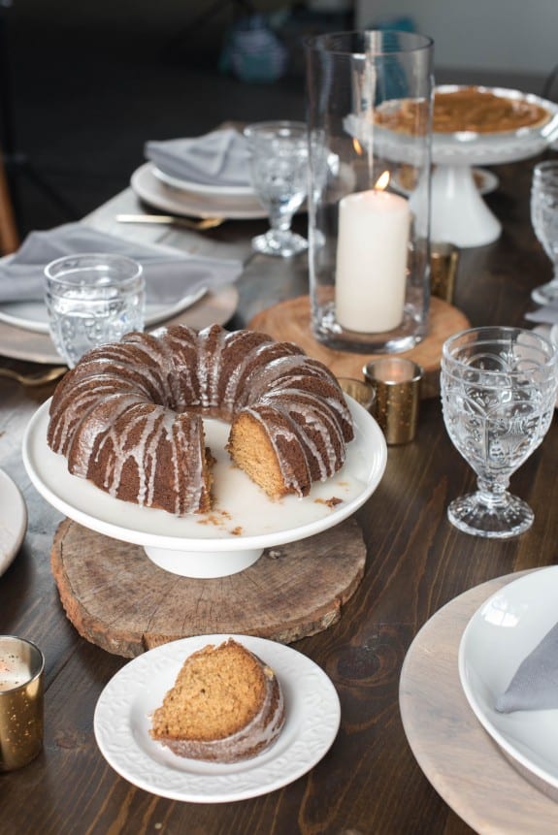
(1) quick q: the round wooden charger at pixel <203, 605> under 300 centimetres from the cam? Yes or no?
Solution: yes
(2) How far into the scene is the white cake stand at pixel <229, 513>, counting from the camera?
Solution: approximately 135.1 centimetres
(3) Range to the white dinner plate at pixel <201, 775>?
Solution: approximately 116.1 centimetres
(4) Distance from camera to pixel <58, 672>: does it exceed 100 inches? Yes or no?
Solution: no
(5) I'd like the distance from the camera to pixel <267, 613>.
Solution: approximately 133.5 centimetres
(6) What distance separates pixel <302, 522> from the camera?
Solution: approximately 133.4 centimetres
